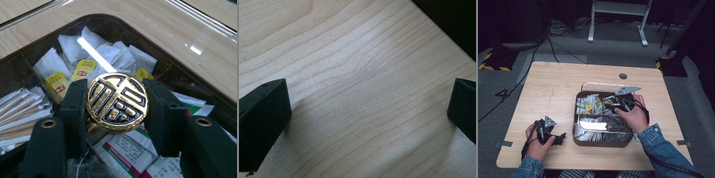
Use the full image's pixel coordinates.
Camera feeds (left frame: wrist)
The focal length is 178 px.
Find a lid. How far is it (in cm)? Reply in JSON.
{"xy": [180, 35], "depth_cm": 30.1}
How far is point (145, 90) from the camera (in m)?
0.09
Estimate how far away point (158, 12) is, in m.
0.34
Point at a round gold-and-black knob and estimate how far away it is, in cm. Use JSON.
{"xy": [116, 97], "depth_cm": 8.7}
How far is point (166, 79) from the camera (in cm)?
21.2
